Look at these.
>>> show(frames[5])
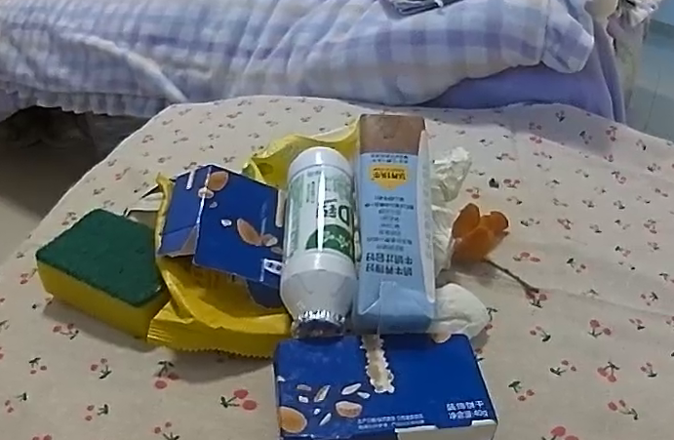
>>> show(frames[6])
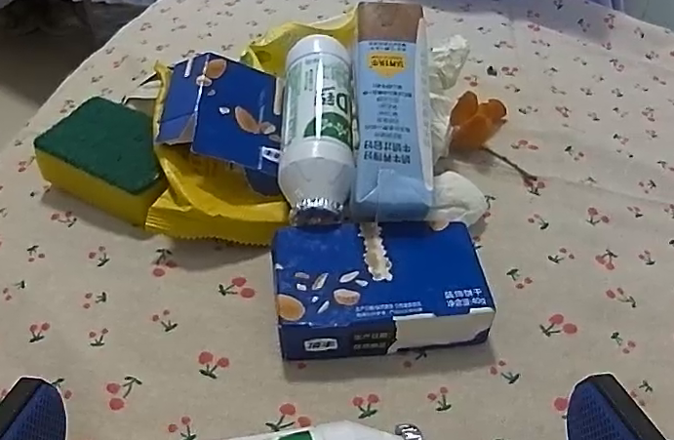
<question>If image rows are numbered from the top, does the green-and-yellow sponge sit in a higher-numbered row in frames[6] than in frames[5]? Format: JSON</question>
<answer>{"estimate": "no"}</answer>
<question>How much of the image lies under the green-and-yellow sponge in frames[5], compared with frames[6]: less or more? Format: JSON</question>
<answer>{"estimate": "less"}</answer>
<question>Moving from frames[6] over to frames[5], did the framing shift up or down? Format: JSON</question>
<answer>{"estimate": "up"}</answer>
